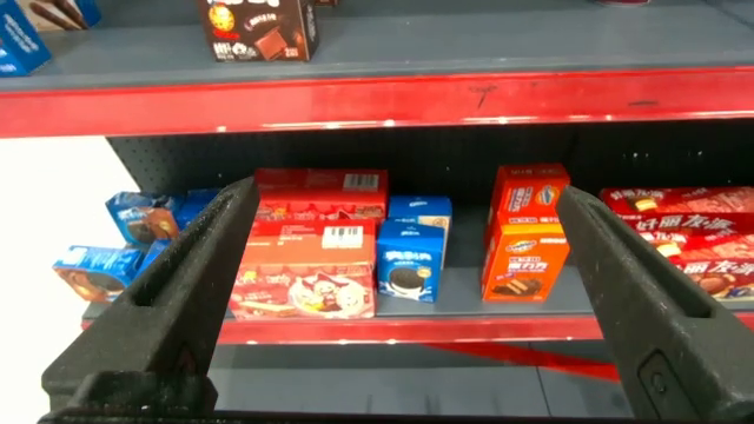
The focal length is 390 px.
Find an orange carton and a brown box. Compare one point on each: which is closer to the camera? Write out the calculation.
Orange carton: at (527, 247), depth ≈ 51.7 cm
Brown box: at (257, 30), depth ≈ 31.7 cm
Comparison: 31.7 < 51.7
Answer: brown box
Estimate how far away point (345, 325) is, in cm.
61.8
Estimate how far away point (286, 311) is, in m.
0.599
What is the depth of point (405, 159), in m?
0.725
